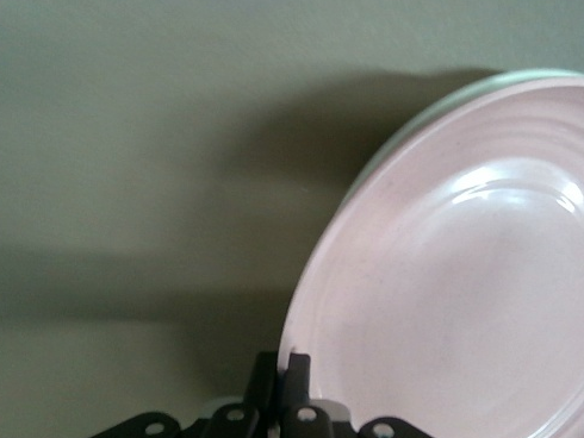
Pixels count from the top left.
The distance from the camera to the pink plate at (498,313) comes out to 199mm.
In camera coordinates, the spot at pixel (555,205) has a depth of 185mm.
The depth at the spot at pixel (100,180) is 188mm.
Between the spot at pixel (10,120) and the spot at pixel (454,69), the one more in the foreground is the spot at pixel (10,120).
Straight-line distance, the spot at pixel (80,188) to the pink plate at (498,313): 184mm.
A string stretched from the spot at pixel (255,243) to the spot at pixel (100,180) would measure 69mm.
